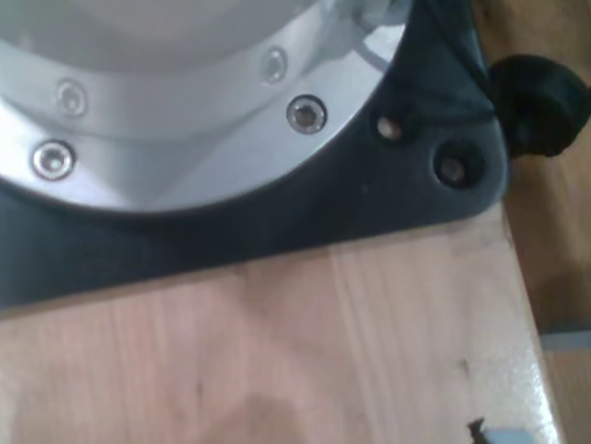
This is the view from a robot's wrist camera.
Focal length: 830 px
Operator: Check: the base plate located at (148,250) nearer than 80 millimeters to camera? True or false?
Robot: False
Operator: Point (137,431) — depth?
Robot: 176 millimeters
Operator: Looking at this photo, is point (296,213) or point (561,290) farther from where the picture was taken?
Robot: Point (561,290)
Operator: What depth does the camera see point (571,219) at?
Robot: 963 millimeters
Operator: What depth does the camera see point (265,187) at?
Robot: 176 millimeters
Operator: Estimate the camera's range to point (356,249).
Robot: 189 millimeters
Operator: I'd like the distance from the camera to point (137,204).
Robot: 170 millimeters
